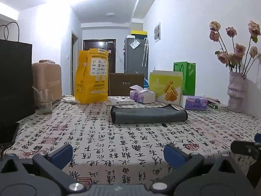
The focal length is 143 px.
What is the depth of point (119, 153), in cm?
30.5
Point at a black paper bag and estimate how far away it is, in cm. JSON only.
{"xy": [3, 82], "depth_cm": 37.2}
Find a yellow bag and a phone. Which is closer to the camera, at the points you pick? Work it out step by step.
Yellow bag: pixel (91, 76), depth ≈ 73.5 cm
Phone: pixel (6, 135), depth ≈ 31.8 cm
Comparison: 31.8 < 73.5
Closer to the camera: phone
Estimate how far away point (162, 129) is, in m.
0.441
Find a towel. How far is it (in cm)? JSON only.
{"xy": [147, 114], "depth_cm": 53.8}
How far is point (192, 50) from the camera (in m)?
1.286
